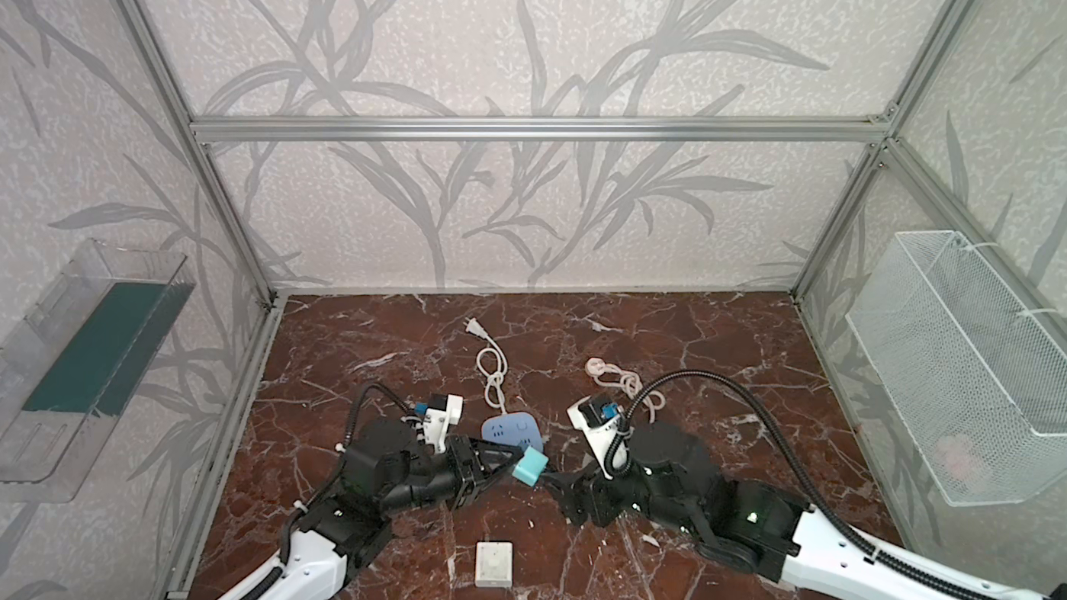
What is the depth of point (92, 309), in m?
0.765
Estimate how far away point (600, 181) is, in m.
1.079
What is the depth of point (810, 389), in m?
1.085
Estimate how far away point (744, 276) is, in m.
1.278
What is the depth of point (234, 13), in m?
0.841
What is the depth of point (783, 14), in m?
0.856
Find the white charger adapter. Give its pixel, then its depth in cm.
(494, 569), 83.5 cm
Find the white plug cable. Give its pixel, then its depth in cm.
(491, 363), 111.5 cm
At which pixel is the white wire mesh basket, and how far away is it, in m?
(1007, 430), 0.624 m
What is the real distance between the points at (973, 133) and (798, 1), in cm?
32.3
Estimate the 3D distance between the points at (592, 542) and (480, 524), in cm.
18.2
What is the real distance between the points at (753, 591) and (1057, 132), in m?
0.726
